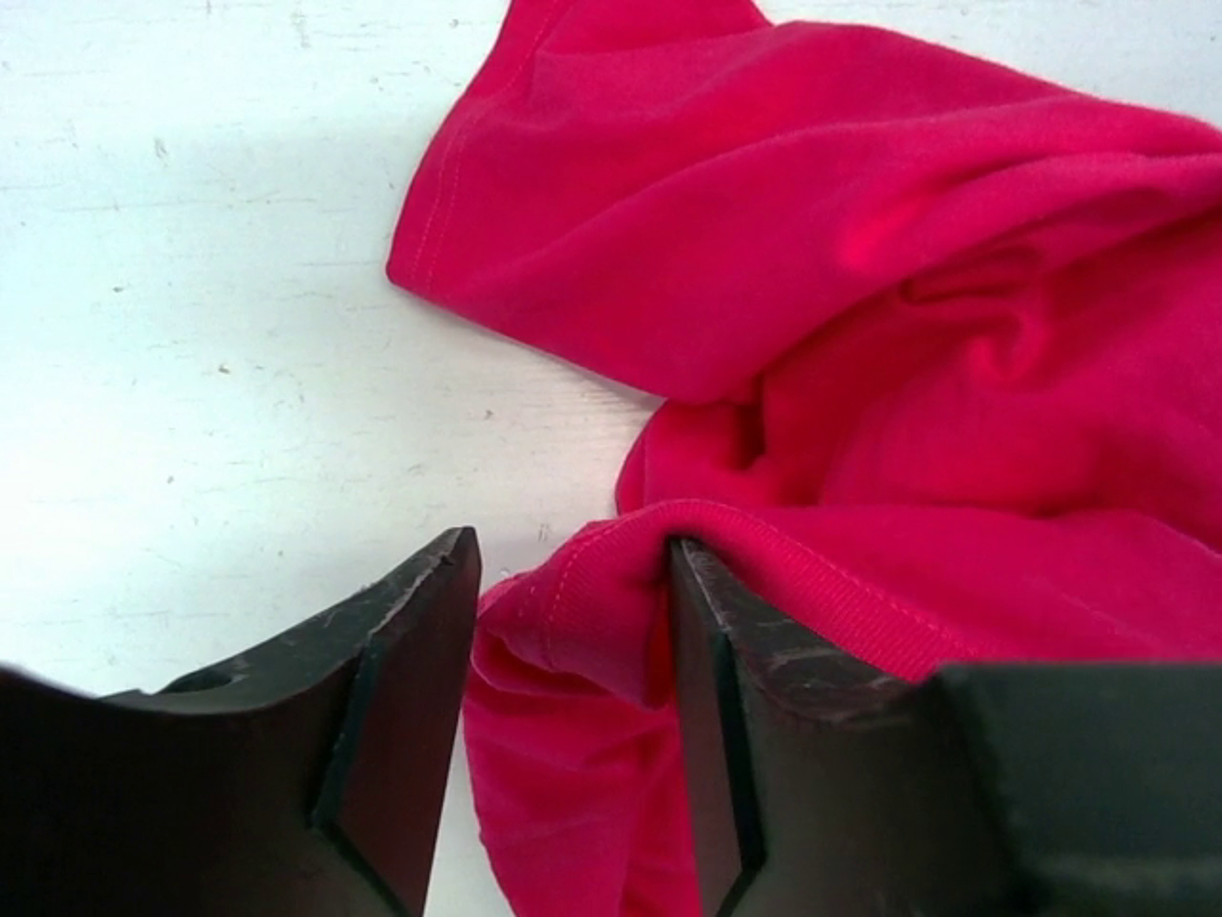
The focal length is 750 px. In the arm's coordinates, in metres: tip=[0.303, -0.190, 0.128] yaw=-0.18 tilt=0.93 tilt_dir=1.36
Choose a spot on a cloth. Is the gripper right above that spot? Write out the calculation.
Cloth: at (909, 276)
Spot straight below the gripper: (569, 550)
Gap right in the picture ≈ 0.075 m
Gap up in the picture ≈ 0.059 m
Picture right, in the arm's axes = (cos(yaw), sin(yaw)) = (cos(-0.18), sin(-0.18)) = (0.984, -0.179)
Picture up, in the arm's axes = (-sin(yaw), cos(yaw)) = (0.179, 0.984)
Move = gap right * picture right + gap up * picture up = 0.075 * (0.984, -0.179) + 0.059 * (0.179, 0.984) = (0.084, 0.045) m
Target = tip + move = (0.303, -0.190) + (0.084, 0.045) = (0.387, -0.145) m
Distance to move = sqrt(0.084^2 + 0.045^2) = 0.095 m
Lined up (within 0.02 m)? 0.095 >= 0.02, so no
